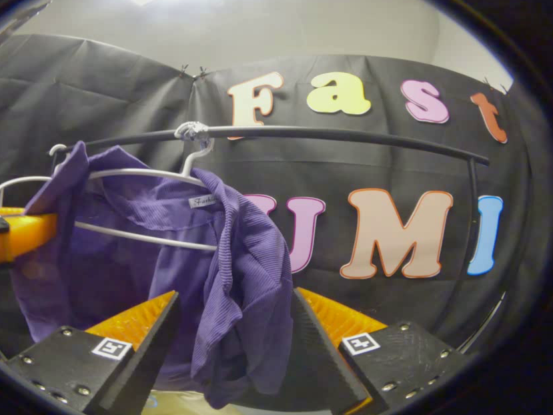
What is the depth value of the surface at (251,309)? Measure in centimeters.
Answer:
Depth: 24.7cm.
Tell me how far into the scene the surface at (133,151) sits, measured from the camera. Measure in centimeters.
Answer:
Roughly 66.4cm.
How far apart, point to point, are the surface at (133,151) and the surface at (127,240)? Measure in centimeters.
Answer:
I get 64.9cm.
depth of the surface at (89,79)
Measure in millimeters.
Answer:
The depth is 439mm.
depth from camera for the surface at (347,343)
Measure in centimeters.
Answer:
Around 7.1cm.
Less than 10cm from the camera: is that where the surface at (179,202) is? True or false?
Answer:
False.
